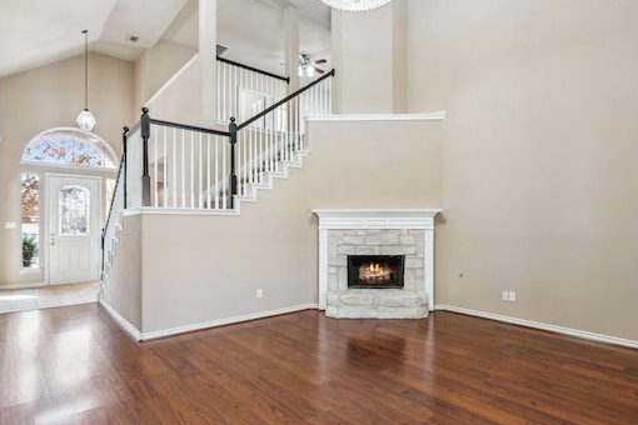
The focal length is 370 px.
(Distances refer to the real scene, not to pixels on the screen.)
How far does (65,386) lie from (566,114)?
542 cm

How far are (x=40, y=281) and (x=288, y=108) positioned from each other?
6586 mm

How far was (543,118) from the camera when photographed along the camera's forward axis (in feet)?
13.8

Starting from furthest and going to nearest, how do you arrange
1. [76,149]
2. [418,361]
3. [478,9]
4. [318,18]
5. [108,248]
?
[76,149] > [318,18] > [108,248] > [478,9] > [418,361]

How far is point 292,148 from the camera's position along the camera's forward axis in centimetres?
584

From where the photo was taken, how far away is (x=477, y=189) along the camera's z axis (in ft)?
16.0

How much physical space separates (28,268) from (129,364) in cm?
635

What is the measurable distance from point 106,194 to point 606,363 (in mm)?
9672

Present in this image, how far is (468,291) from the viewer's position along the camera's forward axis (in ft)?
16.2

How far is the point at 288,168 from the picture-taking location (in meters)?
5.37

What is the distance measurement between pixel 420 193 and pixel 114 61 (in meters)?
8.03

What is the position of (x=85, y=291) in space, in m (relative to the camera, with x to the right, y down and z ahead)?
(-4.37, 1.52, 7.43)

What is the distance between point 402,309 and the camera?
15.8 feet

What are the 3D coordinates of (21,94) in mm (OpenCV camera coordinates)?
(-5976, -2378, 8229)

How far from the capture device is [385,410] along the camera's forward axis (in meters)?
2.42

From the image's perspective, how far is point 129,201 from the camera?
487 cm

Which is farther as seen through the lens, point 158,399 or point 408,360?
point 408,360

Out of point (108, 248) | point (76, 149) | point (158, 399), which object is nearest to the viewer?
point (158, 399)

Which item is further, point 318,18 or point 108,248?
point 318,18

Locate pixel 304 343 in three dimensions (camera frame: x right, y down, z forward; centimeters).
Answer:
(-14, 138, 391)

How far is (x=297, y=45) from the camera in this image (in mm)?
6978

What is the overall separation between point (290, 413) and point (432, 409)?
0.94 meters

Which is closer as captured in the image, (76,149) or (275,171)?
(275,171)
